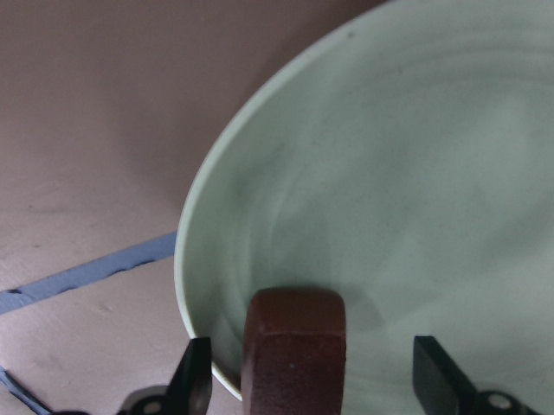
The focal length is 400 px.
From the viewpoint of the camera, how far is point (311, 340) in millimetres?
131

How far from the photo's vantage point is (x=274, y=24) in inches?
4.55

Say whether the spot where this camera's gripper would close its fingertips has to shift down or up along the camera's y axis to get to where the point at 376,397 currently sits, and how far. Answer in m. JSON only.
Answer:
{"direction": "down", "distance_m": 0.034}

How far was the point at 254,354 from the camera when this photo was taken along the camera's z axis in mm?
133

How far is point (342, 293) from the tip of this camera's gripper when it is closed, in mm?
27

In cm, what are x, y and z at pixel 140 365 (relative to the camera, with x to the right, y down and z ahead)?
(-7.0, 7.9, 20.0)

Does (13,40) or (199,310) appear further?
(199,310)

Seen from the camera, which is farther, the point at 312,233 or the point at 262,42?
the point at 312,233

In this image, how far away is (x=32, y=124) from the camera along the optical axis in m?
0.135

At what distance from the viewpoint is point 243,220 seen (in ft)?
0.469

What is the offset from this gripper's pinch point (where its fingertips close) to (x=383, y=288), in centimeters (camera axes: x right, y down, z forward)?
(3.0, -2.5, 0.3)

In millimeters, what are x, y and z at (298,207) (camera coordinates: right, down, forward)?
(6, 0, 145)

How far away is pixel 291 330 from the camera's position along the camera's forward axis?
131 mm

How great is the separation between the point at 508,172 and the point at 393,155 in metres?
0.040

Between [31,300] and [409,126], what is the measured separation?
6.87 inches

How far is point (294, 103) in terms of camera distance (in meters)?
0.111

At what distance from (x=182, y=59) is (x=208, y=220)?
51mm

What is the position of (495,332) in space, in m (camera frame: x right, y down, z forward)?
(0.094, 0.055, 0.174)

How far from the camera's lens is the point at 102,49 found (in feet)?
0.398

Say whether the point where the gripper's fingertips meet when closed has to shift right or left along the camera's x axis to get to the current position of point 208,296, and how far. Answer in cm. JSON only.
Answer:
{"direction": "left", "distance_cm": 3.9}

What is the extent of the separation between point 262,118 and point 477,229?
3.63 inches

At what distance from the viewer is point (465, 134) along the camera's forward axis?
0.421 feet

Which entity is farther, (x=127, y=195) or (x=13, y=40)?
(x=127, y=195)

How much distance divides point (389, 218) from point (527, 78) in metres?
0.061

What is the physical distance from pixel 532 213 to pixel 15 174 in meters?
0.187
